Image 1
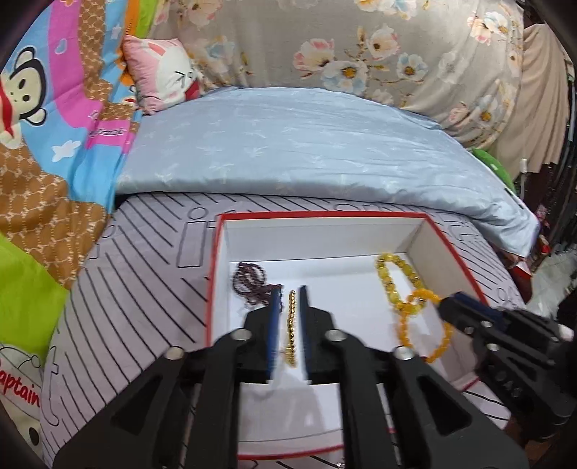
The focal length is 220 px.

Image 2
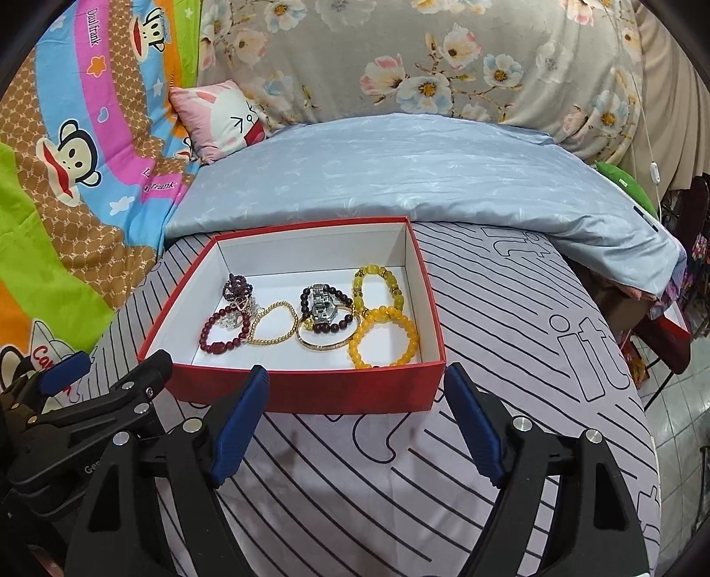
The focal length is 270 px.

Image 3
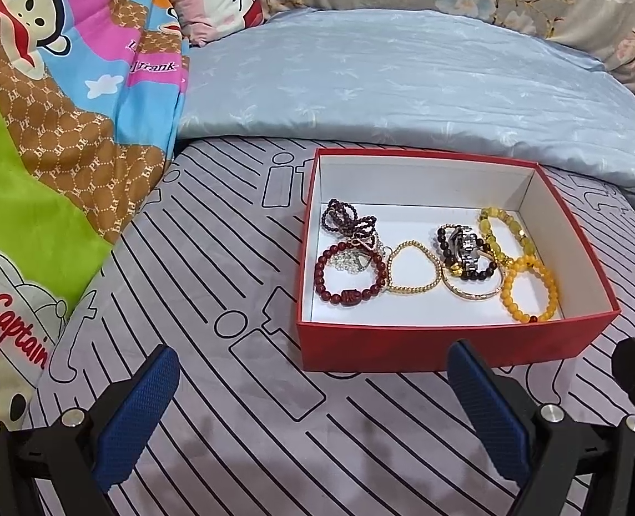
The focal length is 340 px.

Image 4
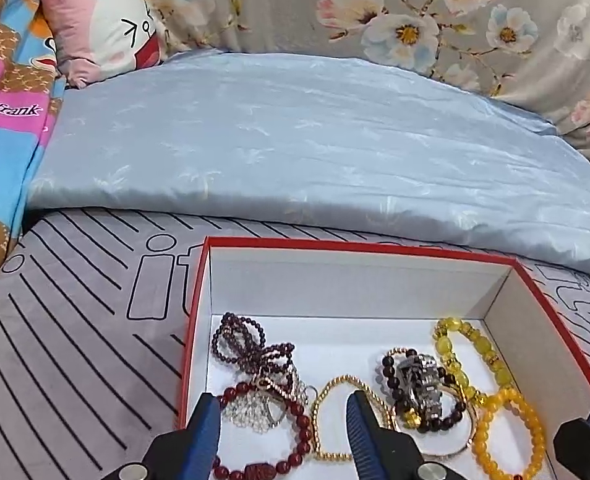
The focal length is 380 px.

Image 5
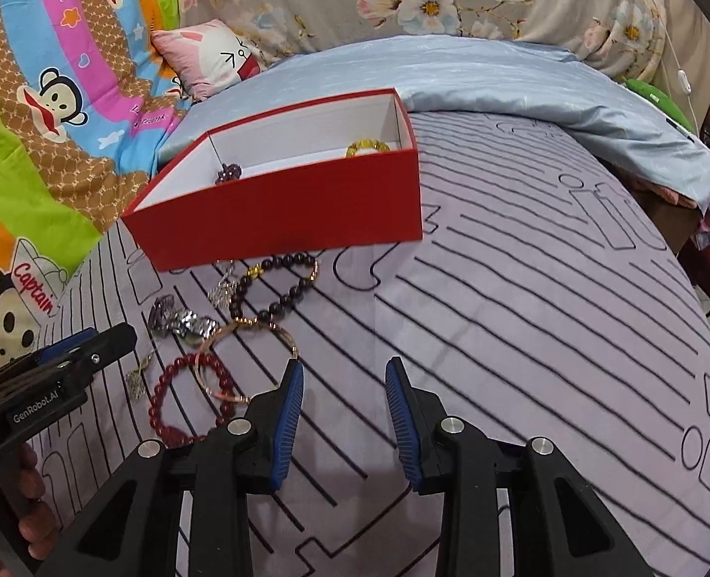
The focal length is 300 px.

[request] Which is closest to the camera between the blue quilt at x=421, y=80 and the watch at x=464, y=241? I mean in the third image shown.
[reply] watch
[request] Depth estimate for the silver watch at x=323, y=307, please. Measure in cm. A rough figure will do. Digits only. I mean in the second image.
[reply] 27
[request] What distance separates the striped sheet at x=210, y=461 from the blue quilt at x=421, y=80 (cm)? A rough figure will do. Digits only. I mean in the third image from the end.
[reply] 59
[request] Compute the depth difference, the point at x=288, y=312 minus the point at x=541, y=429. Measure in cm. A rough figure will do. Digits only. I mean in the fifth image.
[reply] 7
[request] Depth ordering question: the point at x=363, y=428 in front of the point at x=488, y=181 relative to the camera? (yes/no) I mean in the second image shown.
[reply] yes
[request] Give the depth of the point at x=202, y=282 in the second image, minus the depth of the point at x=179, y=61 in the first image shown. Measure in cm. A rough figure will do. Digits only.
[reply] -31
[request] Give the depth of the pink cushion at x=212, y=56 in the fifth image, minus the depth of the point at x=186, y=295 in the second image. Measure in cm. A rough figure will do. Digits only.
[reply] 47
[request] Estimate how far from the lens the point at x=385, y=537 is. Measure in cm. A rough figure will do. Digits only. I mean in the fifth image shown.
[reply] 9
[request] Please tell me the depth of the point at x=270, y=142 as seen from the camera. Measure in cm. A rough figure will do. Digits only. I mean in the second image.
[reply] 86
